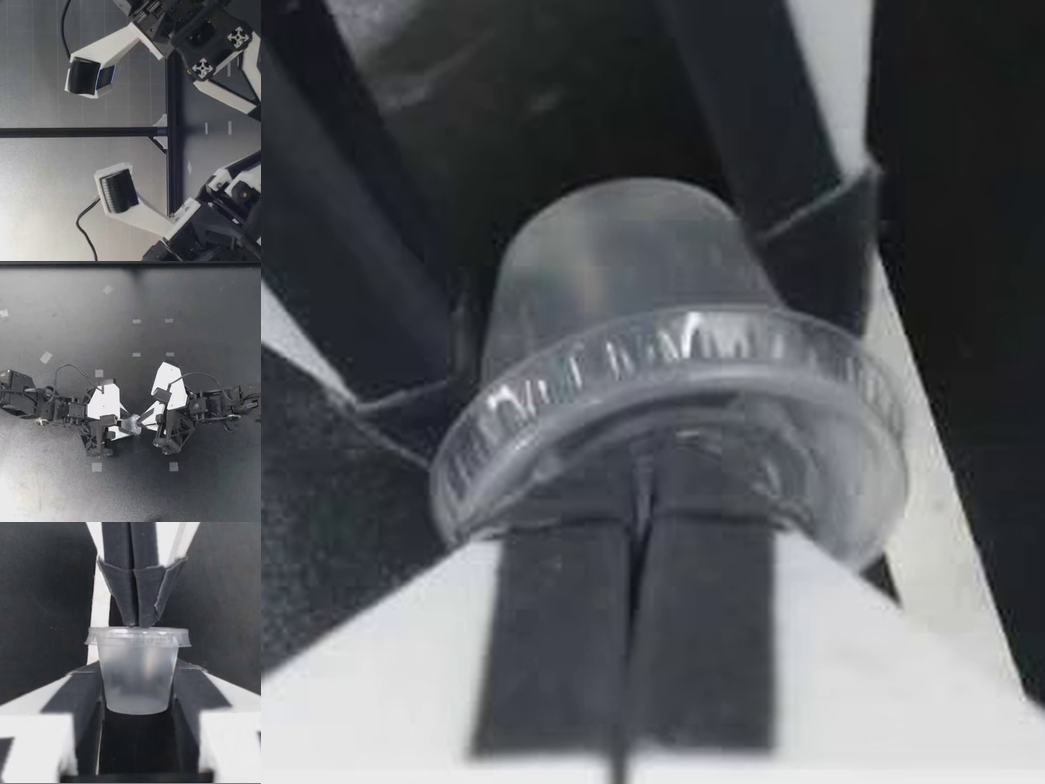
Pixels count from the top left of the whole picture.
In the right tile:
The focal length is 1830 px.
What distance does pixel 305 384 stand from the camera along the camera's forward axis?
22.2 centimetres

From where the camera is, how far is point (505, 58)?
0.740 feet

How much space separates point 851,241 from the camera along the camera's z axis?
0.522 ft

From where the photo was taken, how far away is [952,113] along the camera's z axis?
0.670 ft

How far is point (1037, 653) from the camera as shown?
0.185 metres

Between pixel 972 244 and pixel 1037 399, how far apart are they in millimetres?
19

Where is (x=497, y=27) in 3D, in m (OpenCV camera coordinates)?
(-0.019, -0.045, 0.227)

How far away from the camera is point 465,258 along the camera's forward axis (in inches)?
8.66

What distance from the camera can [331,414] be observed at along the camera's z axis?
219mm

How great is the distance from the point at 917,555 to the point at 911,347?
23 millimetres

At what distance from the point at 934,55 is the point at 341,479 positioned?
8.4 cm

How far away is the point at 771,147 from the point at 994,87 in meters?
0.062

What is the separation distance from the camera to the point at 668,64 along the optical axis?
218mm

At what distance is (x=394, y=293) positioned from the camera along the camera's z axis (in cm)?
15.2

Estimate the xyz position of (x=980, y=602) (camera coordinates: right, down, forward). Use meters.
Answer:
(0.034, 0.022, 0.188)

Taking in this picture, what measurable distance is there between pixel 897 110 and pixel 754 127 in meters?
0.063

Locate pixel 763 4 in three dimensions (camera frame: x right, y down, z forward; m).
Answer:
(0.008, -0.029, 0.139)
